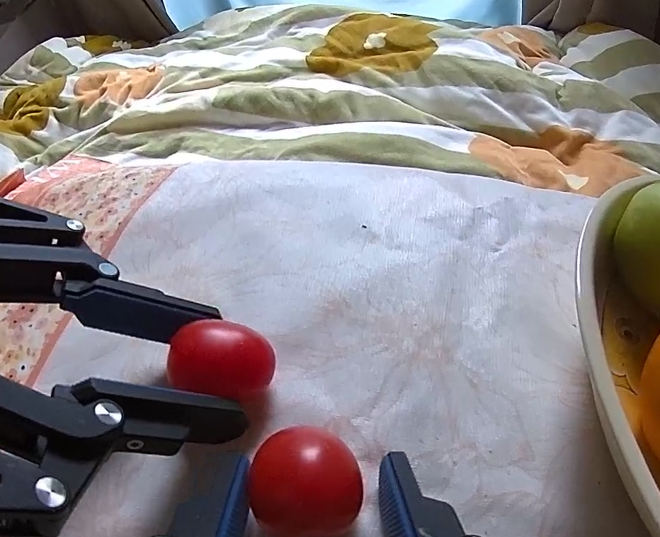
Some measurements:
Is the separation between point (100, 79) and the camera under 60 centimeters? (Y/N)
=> N
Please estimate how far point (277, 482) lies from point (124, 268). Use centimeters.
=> About 14 centimeters
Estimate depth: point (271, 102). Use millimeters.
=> About 672 millimeters
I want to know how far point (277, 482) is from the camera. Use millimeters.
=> About 97 millimeters
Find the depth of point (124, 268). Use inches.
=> About 8 inches
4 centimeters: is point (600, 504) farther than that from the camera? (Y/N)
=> Y
